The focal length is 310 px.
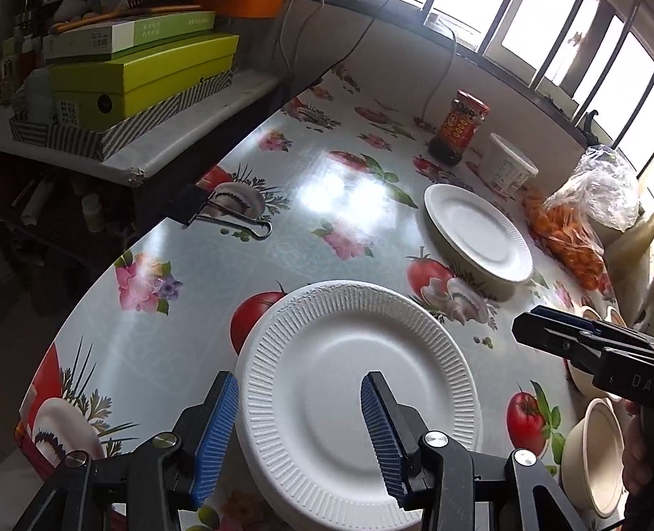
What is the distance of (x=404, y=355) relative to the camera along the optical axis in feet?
0.750

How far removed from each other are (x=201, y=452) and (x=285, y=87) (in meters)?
0.734

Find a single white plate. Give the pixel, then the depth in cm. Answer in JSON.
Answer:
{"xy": [478, 233], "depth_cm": 38.6}

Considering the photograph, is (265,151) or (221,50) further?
(221,50)

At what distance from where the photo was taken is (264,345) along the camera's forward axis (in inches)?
6.95

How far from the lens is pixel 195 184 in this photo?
0.282 m

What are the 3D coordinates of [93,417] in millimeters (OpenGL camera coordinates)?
(-119, -75, -113)

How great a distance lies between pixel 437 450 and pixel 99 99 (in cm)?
42.8

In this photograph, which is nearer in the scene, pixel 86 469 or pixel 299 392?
pixel 86 469

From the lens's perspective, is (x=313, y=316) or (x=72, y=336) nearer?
(x=72, y=336)

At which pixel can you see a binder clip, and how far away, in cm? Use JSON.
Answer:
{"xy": [223, 213], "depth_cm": 26.8}

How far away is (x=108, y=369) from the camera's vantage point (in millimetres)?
138

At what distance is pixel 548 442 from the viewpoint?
8.59 inches

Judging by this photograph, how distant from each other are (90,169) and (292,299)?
28.9 cm

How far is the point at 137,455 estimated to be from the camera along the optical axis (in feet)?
0.191

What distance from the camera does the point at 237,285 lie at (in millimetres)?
225

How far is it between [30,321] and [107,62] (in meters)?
0.849

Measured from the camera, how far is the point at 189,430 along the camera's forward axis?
2.93 inches

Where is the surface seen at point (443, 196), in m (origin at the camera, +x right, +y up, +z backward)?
(0.160, 0.097, -0.405)
